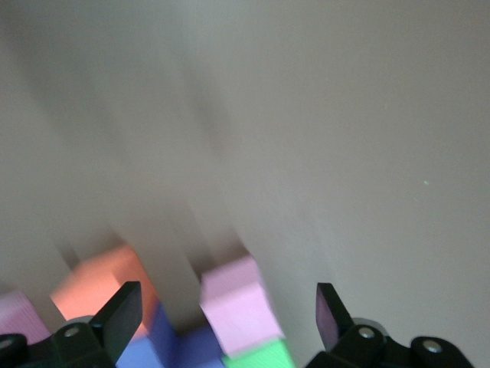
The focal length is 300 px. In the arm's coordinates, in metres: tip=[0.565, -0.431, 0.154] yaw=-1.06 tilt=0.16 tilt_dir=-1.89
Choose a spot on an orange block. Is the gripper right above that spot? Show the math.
Orange block: pixel (99, 276)
Where the gripper would land: (221, 215)
Gap right in the image ≈ -0.120 m
Gap up in the image ≈ -0.044 m
Image right, in the arm's axes = (cos(yaw), sin(yaw)) = (cos(-1.06), sin(-1.06)) = (0.489, -0.872)
Image up, in the arm's axes = (-sin(yaw), cos(yaw)) = (0.872, 0.489)
Move = gap right · image right + gap up · image up = -0.120 · (0.489, -0.872) + (-0.044) · (0.872, 0.489) = (-0.097, 0.083) m
New position = tip + move = (0.565, -0.431) + (-0.097, 0.083) = (0.468, -0.348) m
Length of the move = √((-0.097)² + 0.083²) = 0.128 m
Lined up (within 0.02 m)? 0.128 ≥ 0.02, so no
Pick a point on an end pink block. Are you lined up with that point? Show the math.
End pink block: pixel (235, 306)
Where the gripper would land: (221, 215)
Gap right in the image ≈ 0.009 m
Gap up in the image ≈ -0.070 m
Image right, in the arm's axes = (cos(yaw), sin(yaw)) = (cos(-1.06), sin(-1.06)) = (0.489, -0.872)
Image up, in the arm's axes = (-sin(yaw), cos(yaw)) = (0.872, 0.489)
Move = gap right · image right + gap up · image up = 0.009 · (0.489, -0.872) + (-0.070) · (0.872, 0.489) = (-0.057, -0.042) m
New position = tip + move = (0.565, -0.431) + (-0.057, -0.042) = (0.508, -0.473) m
Length of the move = √((-0.057)² + (-0.042)²) = 0.071 m
Lined up (within 0.02 m)? 0.071 ≥ 0.02, so no
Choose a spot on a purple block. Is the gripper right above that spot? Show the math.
Purple block: pixel (200, 350)
Where the gripper would land: (221, 215)
Gap right in the image ≈ -0.029 m
Gap up in the image ≈ -0.141 m
Image right, in the arm's axes = (cos(yaw), sin(yaw)) = (cos(-1.06), sin(-1.06)) = (0.489, -0.872)
Image up, in the arm's axes = (-sin(yaw), cos(yaw)) = (0.872, 0.489)
Move = gap right · image right + gap up · image up = -0.029 · (0.489, -0.872) + (-0.141) · (0.872, 0.489) = (-0.137, -0.044) m
New position = tip + move = (0.565, -0.431) + (-0.137, -0.044) = (0.428, -0.475) m
Length of the move = √((-0.137)² + (-0.044)²) = 0.144 m
Lined up (within 0.02 m)? 0.144 ≥ 0.02, so no
